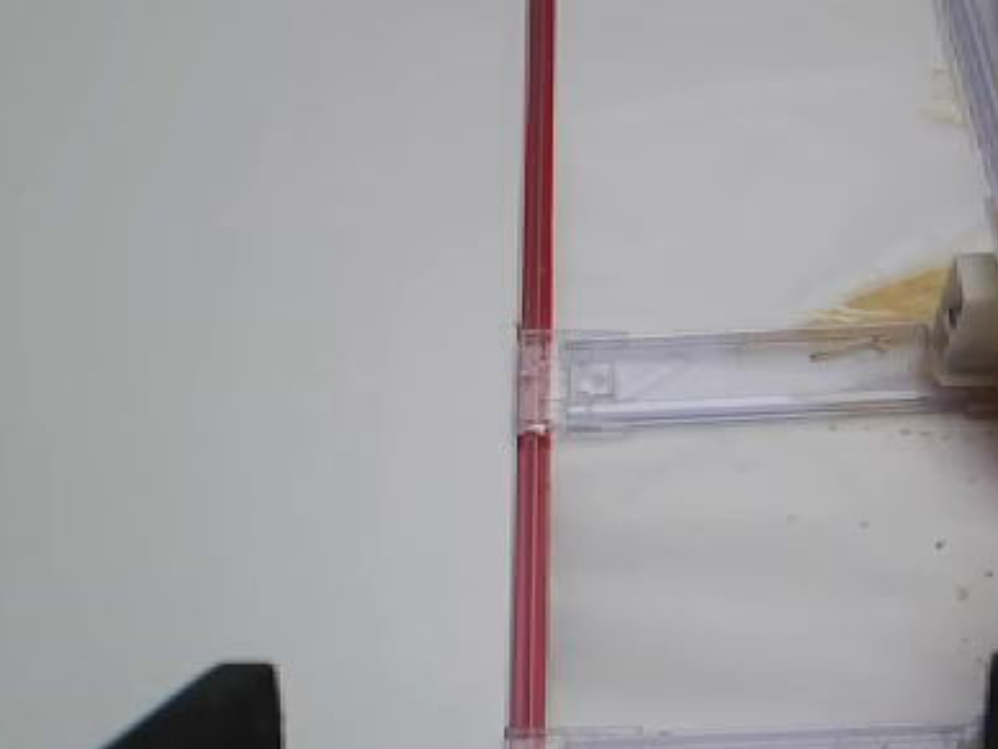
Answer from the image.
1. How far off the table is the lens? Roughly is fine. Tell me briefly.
It's 0.33 metres up.
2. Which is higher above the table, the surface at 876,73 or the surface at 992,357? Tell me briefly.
The surface at 992,357 is higher.
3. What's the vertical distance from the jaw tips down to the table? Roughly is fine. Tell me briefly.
The drop is 0.21 metres.
